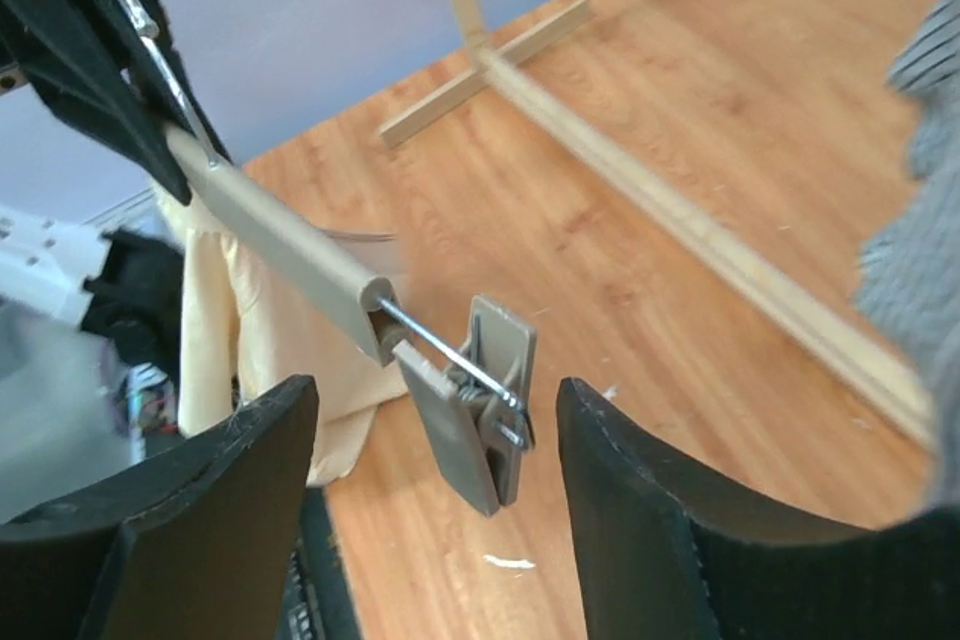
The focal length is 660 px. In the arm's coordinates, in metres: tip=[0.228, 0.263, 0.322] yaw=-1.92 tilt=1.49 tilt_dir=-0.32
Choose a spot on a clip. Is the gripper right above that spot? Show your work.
Clip: pixel (470, 396)
Spot straight below the gripper: (436, 393)
Offset right in the image ~ 0.008 m
Offset up in the image ~ -0.002 m
Image right, in the arm's axes = (cos(yaw), sin(yaw)) = (cos(-1.92), sin(-1.92)) = (-0.342, -0.940)
Image up, in the arm's axes = (-sin(yaw), cos(yaw)) = (0.940, -0.342)
Move = offset right * image right + offset up * image up = 0.008 * (-0.342, -0.940) + (-0.002) * (0.940, -0.342) = (-0.005, -0.007) m
Goal = tip + move = (0.228, 0.263) + (-0.005, -0.007) = (0.223, 0.256) m
Length of the move = sqrt((-0.005)**2 + (-0.007)**2) = 0.009 m
Lined up (within 0.02 m)? 0.009 < 0.02, so yes
